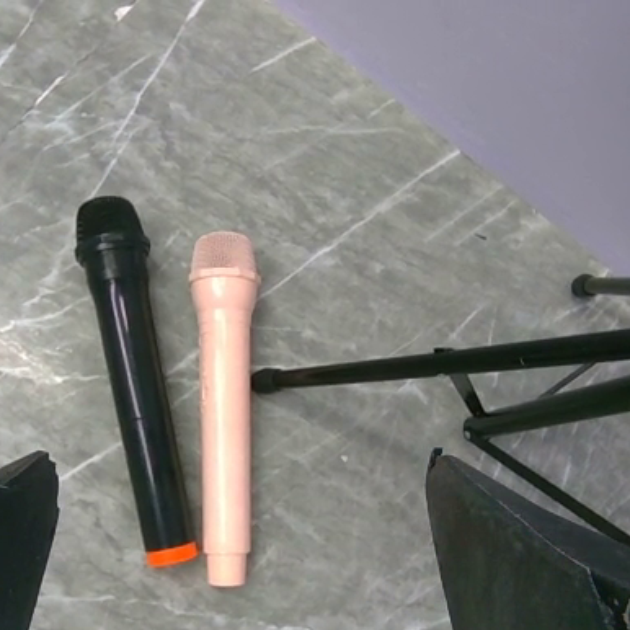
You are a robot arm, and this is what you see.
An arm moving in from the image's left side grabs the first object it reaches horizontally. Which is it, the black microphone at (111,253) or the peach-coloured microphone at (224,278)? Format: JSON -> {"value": "the black microphone"}
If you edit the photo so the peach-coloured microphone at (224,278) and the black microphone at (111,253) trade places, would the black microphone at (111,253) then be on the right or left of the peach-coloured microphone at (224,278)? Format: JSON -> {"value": "right"}
